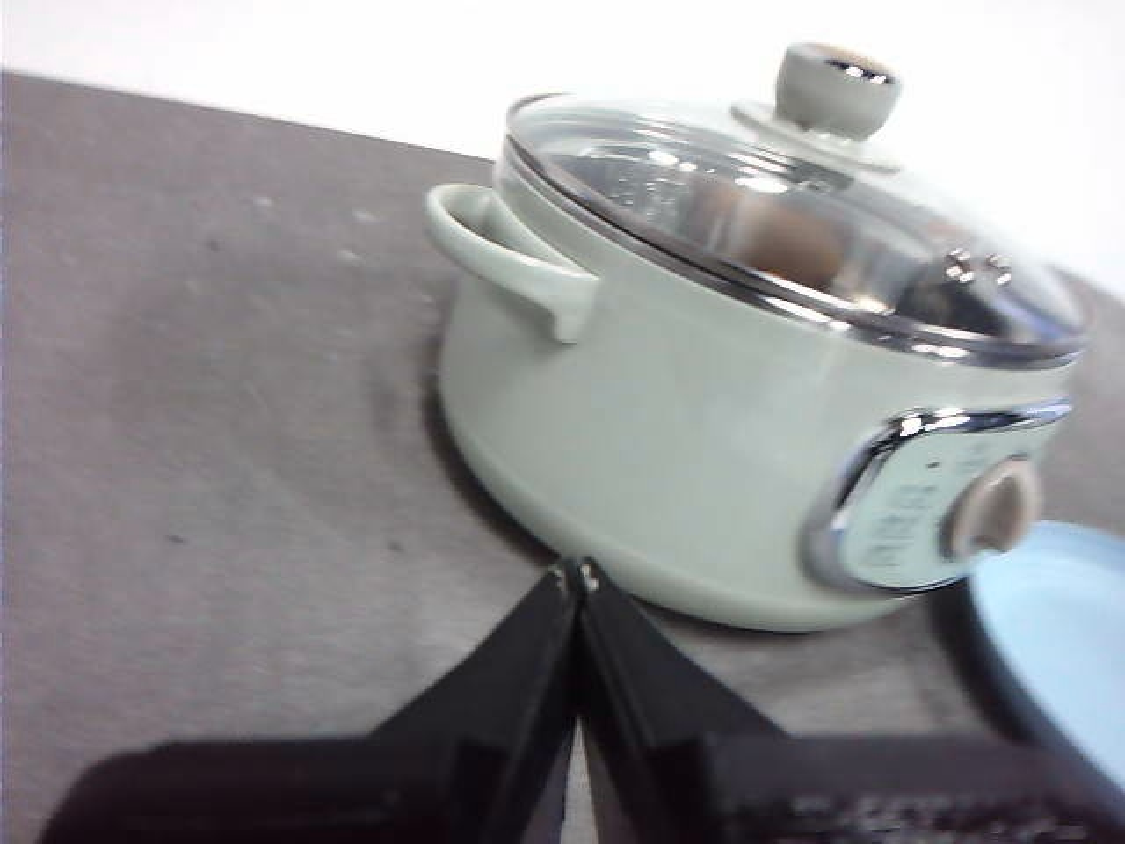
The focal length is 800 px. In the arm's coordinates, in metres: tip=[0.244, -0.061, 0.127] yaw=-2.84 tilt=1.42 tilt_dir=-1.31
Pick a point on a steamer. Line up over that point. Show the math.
Steamer: at (704, 442)
Where the gripper would land: below the picture
Error right in the picture: about 0.049 m
Error up in the picture: about 0.111 m
Picture right, in the arm's axes = (cos(yaw), sin(yaw)) = (cos(-2.84), sin(-2.84)) = (-0.955, -0.297)
Picture up, in the arm's axes = (-sin(yaw), cos(yaw)) = (0.297, -0.955)
Move = error right * picture right + error up * picture up = 0.049 * (-0.955, -0.297) + 0.111 * (0.297, -0.955) = (-0.014, -0.121) m
Target = tip + move = (0.244, -0.061) + (-0.014, -0.121) = (0.230, -0.182) m
Distance to move = sqrt((-0.014)^2 + (-0.121)^2) = 0.122 m
Lined up to begin with (within 0.02 m)? 0.122 >= 0.02, so no
